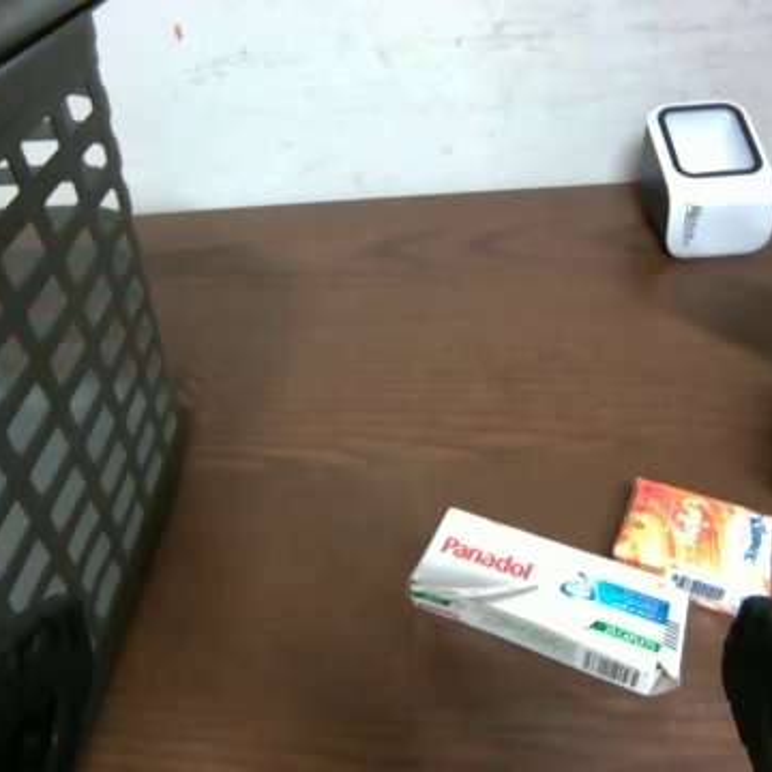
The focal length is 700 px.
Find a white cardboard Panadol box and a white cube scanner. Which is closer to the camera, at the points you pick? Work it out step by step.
White cardboard Panadol box: at (569, 603), depth ~ 33.1 cm
White cube scanner: at (708, 181), depth ~ 53.6 cm
Depths: 33.1 < 53.6
Closer to the camera: white cardboard Panadol box
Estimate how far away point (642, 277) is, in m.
0.553
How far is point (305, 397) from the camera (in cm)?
47.9
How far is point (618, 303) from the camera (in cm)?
53.3
